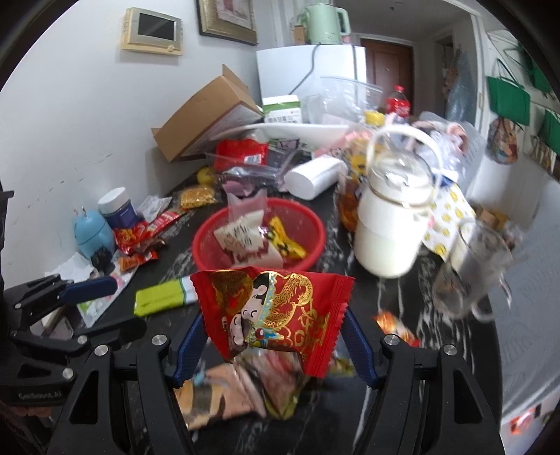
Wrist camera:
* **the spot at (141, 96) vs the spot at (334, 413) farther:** the spot at (141, 96)
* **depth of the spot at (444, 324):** 20 cm
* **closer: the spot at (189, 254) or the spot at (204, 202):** the spot at (189, 254)
